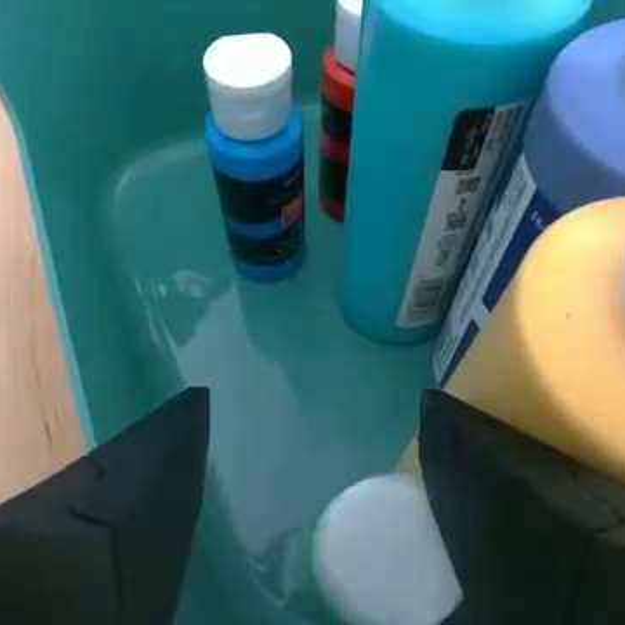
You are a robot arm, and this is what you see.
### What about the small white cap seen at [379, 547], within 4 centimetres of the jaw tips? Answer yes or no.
yes

